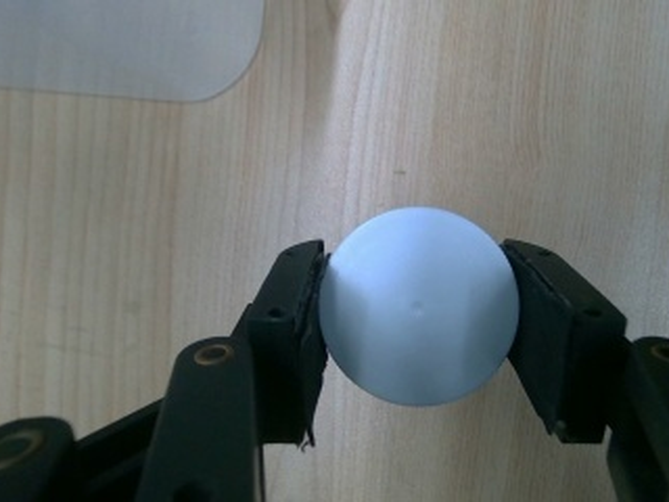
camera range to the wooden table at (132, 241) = 18 cm
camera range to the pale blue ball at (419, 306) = 9 cm
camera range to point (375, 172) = 16 cm
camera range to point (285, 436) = 8 cm
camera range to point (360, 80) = 16 cm
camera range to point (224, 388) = 6 cm
